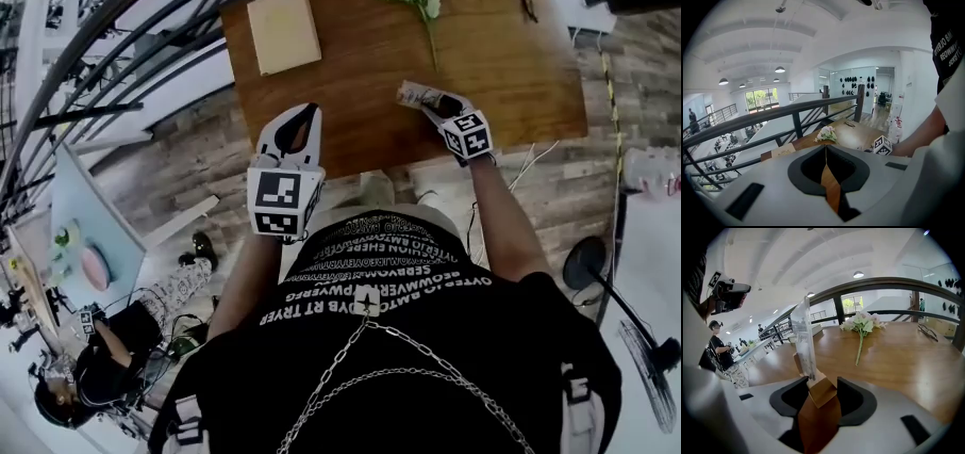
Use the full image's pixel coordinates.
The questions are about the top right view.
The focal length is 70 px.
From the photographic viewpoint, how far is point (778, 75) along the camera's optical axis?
4.91 metres

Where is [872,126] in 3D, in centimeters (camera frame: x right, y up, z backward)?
(162.2, -48.4, -193.4)

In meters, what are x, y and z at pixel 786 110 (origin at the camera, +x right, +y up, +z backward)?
(-0.299, 0.016, -0.485)

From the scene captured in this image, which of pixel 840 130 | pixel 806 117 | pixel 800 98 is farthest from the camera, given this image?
pixel 806 117

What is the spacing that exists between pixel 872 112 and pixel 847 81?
2.22 meters

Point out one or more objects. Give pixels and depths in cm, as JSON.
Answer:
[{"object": "dark railing", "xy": [793, 110], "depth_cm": 52.3}]

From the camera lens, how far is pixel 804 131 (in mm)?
2304

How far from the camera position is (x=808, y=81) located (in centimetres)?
351.6

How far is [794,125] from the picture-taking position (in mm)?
575

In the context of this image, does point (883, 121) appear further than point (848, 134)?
Yes

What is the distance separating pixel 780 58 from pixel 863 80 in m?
5.38

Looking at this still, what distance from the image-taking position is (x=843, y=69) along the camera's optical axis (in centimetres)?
342.7

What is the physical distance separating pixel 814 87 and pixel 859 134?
3.25m

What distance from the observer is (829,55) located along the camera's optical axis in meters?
1.85

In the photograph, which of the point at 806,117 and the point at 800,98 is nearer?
the point at 800,98

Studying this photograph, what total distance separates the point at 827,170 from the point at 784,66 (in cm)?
673.6

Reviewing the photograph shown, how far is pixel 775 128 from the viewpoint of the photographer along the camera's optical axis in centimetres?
167.5

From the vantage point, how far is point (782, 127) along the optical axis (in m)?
1.82
